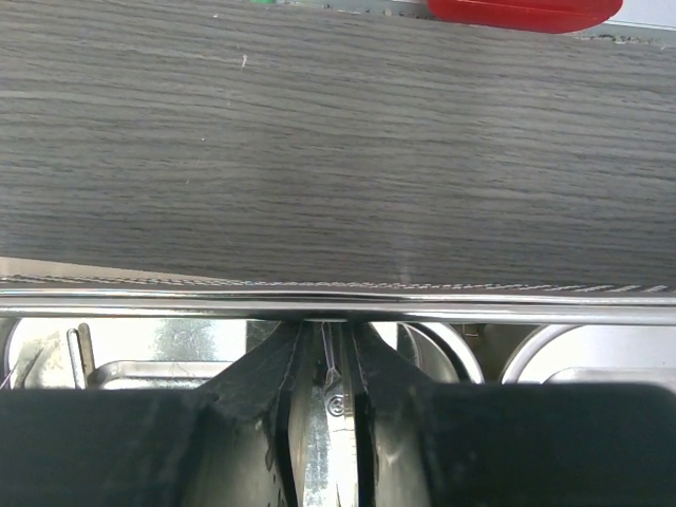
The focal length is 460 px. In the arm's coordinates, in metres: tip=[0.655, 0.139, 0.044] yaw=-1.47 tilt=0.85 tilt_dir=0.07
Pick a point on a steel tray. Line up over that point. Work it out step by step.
Steel tray: at (653, 354)
Going straight down, the gripper lands at: (324, 307)
Offset right in the picture ≈ 0.117 m
Offset up in the picture ≈ -0.016 m
Picture right, in the arm's axes = (cos(yaw), sin(yaw)) = (cos(-1.47), sin(-1.47)) = (0.101, -0.995)
Picture up, in the arm's axes = (-sin(yaw), cos(yaw)) = (0.995, 0.101)
Move = offset right · picture right + offset up · picture up = 0.117 · (0.101, -0.995) + (-0.016) · (0.995, 0.101) = (-0.004, -0.118) m
Target = tip + move = (0.655, 0.139) + (-0.004, -0.118) = (0.651, 0.021) m
Length of the move = √((-0.004)² + (-0.118)²) = 0.118 m
Lined up before the move (within 0.02 m)? 0.118 ≥ 0.02, so no
